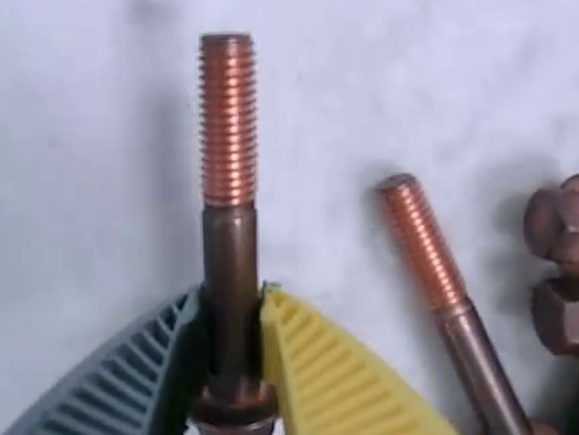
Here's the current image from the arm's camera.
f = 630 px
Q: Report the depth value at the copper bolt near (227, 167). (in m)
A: I'd estimate 0.111 m.
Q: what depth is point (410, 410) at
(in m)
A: 0.095 m, roughly.
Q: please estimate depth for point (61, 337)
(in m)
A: 0.154 m or so.
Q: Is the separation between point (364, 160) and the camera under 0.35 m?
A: yep
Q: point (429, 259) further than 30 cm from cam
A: nope
